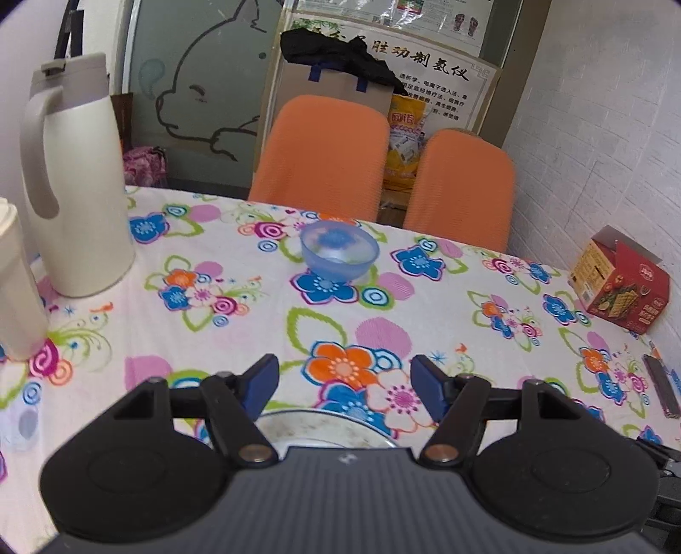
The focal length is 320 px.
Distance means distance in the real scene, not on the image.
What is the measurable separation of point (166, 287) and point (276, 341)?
15.0cm

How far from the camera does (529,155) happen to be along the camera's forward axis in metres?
1.087

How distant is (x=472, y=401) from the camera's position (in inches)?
3.33

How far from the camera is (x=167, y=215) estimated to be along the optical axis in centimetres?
43.3

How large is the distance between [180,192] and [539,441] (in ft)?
1.962

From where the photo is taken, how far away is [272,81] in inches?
43.08

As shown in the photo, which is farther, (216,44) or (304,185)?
(216,44)

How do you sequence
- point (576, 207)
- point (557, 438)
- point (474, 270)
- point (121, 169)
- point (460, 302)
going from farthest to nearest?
point (576, 207)
point (474, 270)
point (460, 302)
point (121, 169)
point (557, 438)

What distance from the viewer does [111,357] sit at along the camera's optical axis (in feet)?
0.773

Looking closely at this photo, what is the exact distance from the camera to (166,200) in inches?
18.30

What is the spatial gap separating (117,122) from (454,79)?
5.138ft

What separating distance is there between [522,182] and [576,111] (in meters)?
0.409

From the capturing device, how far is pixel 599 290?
484 millimetres

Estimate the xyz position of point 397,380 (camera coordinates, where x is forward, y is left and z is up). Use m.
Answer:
(0.309, -0.046, -0.098)

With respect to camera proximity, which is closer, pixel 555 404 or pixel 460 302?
pixel 555 404

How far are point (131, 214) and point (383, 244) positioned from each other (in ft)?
1.372

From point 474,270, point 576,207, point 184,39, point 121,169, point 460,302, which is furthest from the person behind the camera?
point 184,39

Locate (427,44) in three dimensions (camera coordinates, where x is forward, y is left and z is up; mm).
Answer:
(1035, -320, 1006)

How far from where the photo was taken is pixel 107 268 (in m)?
0.286

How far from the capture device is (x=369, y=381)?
11.84 inches

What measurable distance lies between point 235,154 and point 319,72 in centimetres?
62.9

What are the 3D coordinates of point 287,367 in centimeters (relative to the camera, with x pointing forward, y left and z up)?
(29.1, 6.1, -8.0)

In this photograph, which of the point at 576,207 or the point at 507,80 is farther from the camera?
the point at 507,80
